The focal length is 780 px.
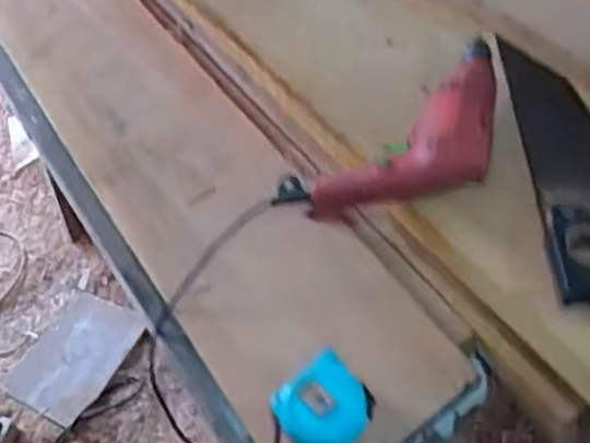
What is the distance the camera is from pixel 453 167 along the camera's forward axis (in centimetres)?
76.7

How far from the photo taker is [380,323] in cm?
78.2

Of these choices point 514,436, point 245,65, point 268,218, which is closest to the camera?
point 268,218

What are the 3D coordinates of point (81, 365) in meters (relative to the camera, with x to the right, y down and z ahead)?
(-0.394, 0.266, 1.432)

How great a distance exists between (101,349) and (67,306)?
0.507ft

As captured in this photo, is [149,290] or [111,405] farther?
[111,405]

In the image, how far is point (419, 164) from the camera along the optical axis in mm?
771

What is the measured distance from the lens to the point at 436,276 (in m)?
0.808

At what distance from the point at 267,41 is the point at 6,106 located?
1.131m

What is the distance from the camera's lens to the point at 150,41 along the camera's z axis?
111.3cm

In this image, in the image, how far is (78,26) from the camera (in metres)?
1.192

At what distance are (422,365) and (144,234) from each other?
0.344m

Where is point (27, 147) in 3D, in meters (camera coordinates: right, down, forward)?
(-0.633, -0.176, 1.831)

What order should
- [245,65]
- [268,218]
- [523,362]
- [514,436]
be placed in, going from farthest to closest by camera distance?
[514,436]
[245,65]
[268,218]
[523,362]

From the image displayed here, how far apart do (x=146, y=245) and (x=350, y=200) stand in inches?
9.25

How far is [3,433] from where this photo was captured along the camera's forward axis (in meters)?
1.342

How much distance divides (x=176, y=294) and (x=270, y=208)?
139 millimetres

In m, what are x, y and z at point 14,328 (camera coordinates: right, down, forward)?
(-0.561, 0.215, 1.549)

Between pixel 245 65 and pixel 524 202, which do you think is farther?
pixel 245 65

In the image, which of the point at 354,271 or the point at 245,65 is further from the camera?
the point at 245,65

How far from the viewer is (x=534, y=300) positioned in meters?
0.760

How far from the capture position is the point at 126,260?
2.946 ft

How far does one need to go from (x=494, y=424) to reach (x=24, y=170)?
1.177m
